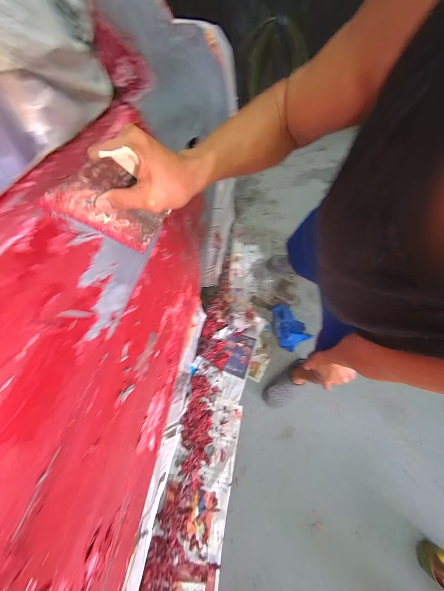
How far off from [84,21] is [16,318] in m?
0.351

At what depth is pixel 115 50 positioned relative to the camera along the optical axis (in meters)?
0.294

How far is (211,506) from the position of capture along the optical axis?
0.801 m

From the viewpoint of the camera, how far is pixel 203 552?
745 millimetres

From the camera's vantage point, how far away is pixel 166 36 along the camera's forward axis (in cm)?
41.1

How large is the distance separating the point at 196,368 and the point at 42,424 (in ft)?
2.800

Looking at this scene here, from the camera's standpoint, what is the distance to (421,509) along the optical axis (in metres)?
0.780

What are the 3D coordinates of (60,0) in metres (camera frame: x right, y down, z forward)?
(-0.165, -0.303, 0.205)

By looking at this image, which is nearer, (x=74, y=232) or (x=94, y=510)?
(x=74, y=232)

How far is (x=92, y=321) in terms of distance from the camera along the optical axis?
0.244m

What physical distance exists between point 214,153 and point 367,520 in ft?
4.387

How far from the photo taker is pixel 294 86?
25.2 centimetres

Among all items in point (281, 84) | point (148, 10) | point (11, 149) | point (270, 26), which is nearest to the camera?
point (11, 149)

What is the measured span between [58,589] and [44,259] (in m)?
0.380

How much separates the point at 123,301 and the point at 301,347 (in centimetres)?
96.4

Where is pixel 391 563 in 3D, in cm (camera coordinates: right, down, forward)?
(61.2, 96.8, 72.1)

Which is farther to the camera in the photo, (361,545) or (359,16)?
(361,545)

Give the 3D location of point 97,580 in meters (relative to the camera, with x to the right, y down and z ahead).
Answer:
(-0.200, 0.456, 0.320)

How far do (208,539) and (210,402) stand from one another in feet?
1.514

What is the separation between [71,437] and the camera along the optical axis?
22.6 cm

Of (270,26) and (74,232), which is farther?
(270,26)

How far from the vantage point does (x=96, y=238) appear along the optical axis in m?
0.253

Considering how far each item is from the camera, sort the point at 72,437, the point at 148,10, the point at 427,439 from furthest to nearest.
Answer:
the point at 427,439 → the point at 148,10 → the point at 72,437
